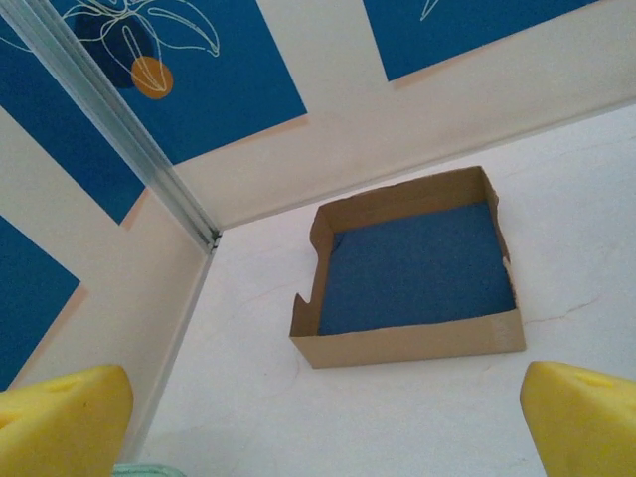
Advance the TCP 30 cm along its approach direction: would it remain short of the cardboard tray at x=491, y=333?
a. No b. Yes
a

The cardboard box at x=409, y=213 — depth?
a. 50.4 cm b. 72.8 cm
a

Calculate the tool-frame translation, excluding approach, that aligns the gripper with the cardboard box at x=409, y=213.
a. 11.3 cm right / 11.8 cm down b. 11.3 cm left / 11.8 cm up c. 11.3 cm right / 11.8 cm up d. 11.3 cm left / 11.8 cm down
a

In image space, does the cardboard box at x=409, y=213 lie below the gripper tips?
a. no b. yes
a

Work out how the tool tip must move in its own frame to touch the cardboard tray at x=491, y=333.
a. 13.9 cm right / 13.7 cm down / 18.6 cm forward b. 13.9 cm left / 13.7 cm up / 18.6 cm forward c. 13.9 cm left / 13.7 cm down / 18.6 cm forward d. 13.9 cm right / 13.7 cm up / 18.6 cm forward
a

